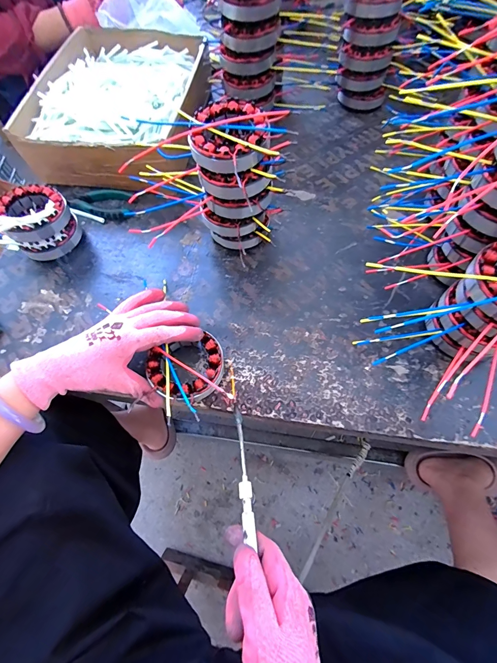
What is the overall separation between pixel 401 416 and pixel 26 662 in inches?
16.67

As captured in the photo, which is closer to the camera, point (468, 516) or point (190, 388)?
point (190, 388)

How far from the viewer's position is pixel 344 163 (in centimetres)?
54.5

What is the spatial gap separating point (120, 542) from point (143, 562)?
0.04 metres

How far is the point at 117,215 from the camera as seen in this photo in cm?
48.7

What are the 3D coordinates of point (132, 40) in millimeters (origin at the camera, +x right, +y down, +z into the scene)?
(-211, -531, 583)

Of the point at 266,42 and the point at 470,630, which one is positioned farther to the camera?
the point at 266,42

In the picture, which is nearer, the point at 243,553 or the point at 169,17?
the point at 243,553

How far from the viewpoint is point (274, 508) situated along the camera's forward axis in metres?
0.81

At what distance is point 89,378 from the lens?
0.32 meters

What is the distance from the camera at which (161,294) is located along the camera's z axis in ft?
1.32

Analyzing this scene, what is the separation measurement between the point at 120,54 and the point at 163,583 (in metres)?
0.85

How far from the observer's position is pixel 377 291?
1.412 ft

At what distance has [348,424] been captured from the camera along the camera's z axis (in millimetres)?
355

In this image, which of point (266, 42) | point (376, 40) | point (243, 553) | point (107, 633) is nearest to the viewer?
point (243, 553)

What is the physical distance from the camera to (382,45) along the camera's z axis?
519mm

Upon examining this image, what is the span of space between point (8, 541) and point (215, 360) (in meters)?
0.26

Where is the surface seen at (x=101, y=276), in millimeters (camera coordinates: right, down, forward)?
(-209, -78, 455)

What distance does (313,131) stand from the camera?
23.21 inches

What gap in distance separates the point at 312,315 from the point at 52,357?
0.30 meters

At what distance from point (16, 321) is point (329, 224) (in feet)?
1.51

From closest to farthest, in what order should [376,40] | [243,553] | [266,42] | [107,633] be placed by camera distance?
[243,553]
[107,633]
[266,42]
[376,40]

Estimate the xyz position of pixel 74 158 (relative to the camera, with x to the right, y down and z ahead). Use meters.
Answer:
(-0.256, -0.254, 0.470)
